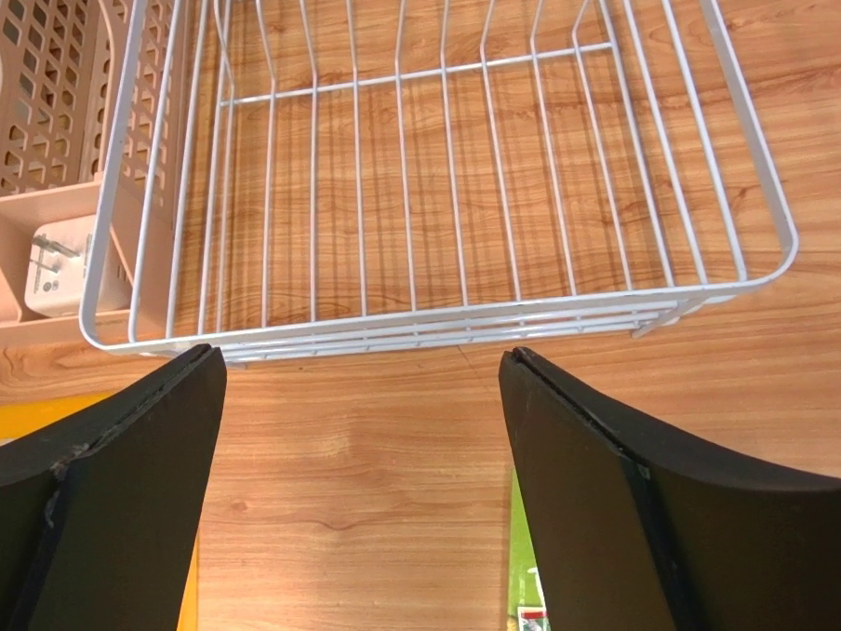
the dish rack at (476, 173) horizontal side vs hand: right
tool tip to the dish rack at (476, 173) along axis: 22.8 cm
